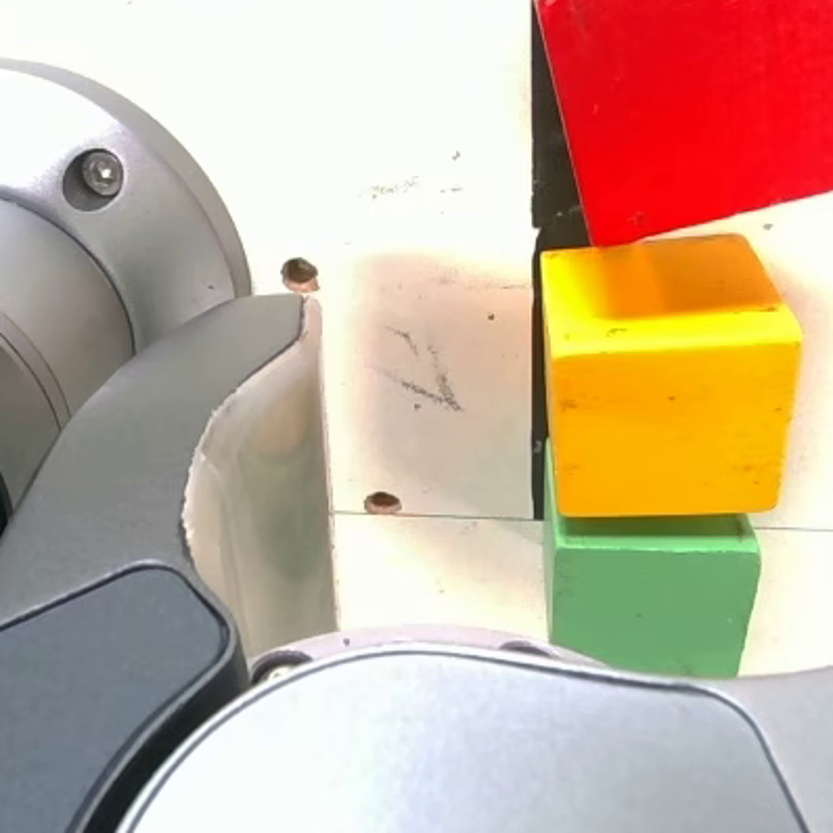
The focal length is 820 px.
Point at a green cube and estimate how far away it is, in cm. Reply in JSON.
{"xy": [649, 593], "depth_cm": 16.9}
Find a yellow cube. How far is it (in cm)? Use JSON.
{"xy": [674, 338], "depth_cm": 14.0}
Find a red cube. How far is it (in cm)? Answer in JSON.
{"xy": [706, 24], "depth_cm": 11.1}
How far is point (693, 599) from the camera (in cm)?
16.8
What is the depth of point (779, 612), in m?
0.22
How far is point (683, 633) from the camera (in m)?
0.17
